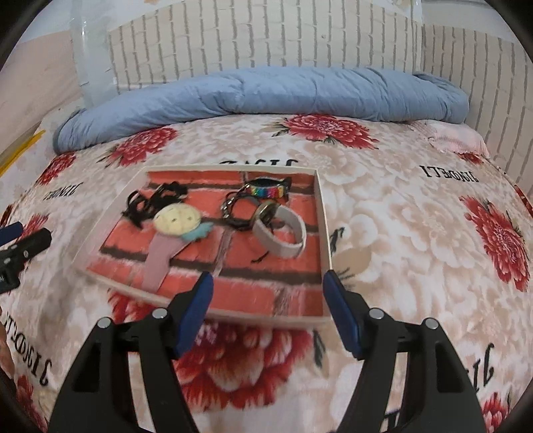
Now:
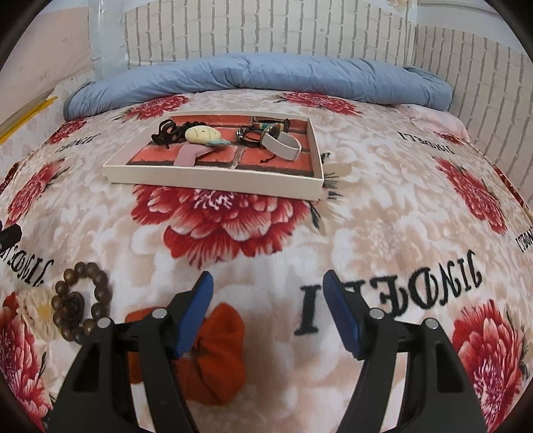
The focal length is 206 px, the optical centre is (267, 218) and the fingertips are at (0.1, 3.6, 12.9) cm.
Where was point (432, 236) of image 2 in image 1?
[454, 340]
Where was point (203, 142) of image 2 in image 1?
[176, 235]
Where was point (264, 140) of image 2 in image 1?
[254, 228]
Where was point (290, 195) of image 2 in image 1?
[289, 327]
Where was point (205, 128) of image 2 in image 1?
[177, 212]
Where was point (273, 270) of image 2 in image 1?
[264, 428]
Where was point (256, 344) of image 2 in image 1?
out of view
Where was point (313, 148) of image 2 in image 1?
[321, 226]
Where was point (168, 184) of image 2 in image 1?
[141, 300]
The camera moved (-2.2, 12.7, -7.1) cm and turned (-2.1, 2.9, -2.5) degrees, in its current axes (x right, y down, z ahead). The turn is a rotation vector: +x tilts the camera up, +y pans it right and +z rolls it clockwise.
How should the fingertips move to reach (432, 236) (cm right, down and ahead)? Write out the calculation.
In image 1: (454, 340)
Lens distortion: too large to triangulate
Estimated depth ≈ 21.3 cm
Right of the camera ≈ 22.5 cm
Down from the camera ≈ 2.4 cm
Offset = (right, down, depth) - fingertips = (22.5, 2.4, 21.3) - (0.1, 3.6, 12.9) = (22.4, -1.2, 8.4) cm
Would the fingertips close on that exact spot? no
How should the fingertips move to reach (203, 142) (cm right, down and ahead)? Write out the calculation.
In image 1: (176, 235)
Lens distortion: too large to triangulate
Estimated depth ≈ 29.7 cm
Right of the camera ≈ -10.0 cm
Down from the camera ≈ -11.9 cm
Offset = (right, down, depth) - fingertips = (-10.0, -11.9, 29.7) - (0.1, 3.6, 12.9) = (-10.1, -15.5, 16.8) cm
Would the fingertips close on that exact spot? no
